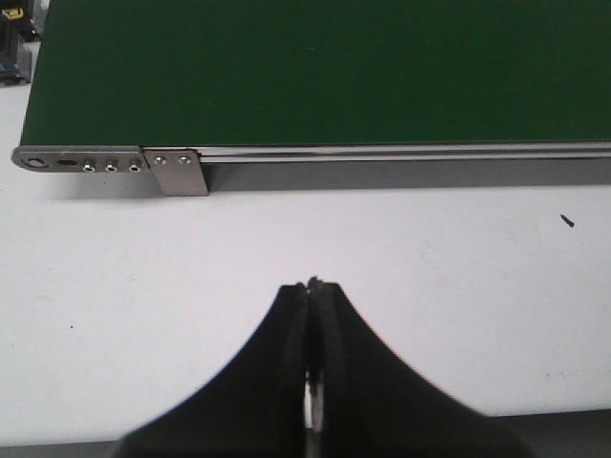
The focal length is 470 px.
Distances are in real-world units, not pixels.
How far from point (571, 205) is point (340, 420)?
369mm

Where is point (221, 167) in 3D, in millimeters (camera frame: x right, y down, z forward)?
(-67, -32, 370)

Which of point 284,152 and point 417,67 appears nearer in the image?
point 284,152

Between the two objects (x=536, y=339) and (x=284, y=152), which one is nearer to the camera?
(x=284, y=152)

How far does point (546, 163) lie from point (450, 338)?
0.172m

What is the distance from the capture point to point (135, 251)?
0.341 m

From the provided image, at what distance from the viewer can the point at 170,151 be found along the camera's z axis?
298mm

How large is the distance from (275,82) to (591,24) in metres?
0.246

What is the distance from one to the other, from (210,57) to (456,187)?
0.699 ft

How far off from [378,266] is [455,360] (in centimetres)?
8.2

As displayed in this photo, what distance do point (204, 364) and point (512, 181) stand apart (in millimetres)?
274

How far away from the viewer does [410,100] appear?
323mm

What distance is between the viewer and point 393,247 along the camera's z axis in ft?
1.160

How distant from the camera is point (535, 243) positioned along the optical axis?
361 millimetres

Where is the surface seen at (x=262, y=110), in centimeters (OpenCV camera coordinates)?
(-3.0, -6.5, 31.4)

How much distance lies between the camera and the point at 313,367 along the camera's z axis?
0.109m

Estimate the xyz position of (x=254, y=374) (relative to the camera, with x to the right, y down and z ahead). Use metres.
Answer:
(-0.008, 0.027, 0.076)

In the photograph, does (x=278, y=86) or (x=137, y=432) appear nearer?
(x=137, y=432)

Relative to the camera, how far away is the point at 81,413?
29.8cm

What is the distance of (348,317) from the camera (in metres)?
0.100

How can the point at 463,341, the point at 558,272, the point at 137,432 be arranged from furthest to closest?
the point at 558,272 > the point at 463,341 > the point at 137,432

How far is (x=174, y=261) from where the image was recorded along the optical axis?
340mm

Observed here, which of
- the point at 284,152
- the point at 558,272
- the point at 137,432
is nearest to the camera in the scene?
the point at 137,432
